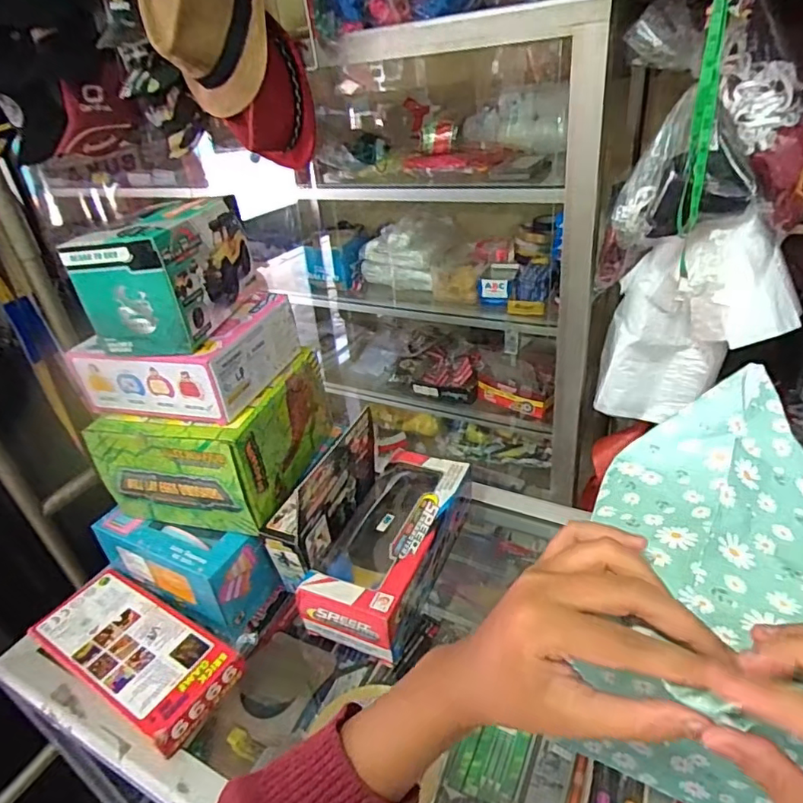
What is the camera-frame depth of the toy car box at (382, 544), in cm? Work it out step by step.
Edge pixels: (428, 456), (339, 644)
Real size across the line of sight ≈ 19.5 cm
Size in pixels = sqrt((428 - 339)^2 + (644 - 456)^2) = 208 px
Focal length ≈ 540 px
Depth = focal length * real size / size in pixels = 540 * 19.5 / 208 = 50.6 cm
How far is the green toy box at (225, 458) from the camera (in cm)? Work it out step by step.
Edge pixels: (110, 494), (331, 418)
Real size across the line of sight ≈ 22.1 cm
Size in pixels = sqrt((331 - 110)^2 + (494 - 418)^2) = 234 px
Depth = focal length * real size / size in pixels = 540 * 22.1 / 234 = 51.0 cm
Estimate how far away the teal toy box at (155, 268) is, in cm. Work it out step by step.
Edge pixels: (83, 311), (248, 245)
Real size across the line of sight ≈ 14.4 cm
Size in pixels = sqrt((248 - 83)^2 + (311 - 245)^2) = 178 px
Depth = focal length * real size / size in pixels = 540 * 14.4 / 178 = 43.7 cm
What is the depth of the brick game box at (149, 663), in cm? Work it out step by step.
Edge pixels: (74, 594), (210, 712)
Real size across the line of sight ≈ 15.0 cm
Size in pixels = sqrt((210 - 74)^2 + (712 - 594)^2) = 180 px
Depth = focal length * real size / size in pixels = 540 * 15.0 / 180 = 45.0 cm
